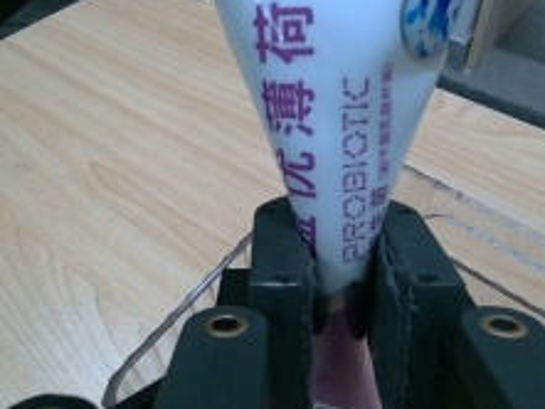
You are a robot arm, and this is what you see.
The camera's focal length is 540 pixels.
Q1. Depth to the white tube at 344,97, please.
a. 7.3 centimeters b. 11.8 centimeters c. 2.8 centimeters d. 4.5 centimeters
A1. a

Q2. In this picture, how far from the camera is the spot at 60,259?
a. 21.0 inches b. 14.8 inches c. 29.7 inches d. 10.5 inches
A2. d

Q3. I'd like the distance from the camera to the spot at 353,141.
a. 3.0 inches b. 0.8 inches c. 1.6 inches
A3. a

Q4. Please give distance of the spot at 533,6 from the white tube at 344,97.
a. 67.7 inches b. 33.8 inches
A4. a

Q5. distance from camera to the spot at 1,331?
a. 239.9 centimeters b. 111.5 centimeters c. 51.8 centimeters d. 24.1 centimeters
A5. d

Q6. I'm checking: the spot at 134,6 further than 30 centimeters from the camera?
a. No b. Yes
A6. b

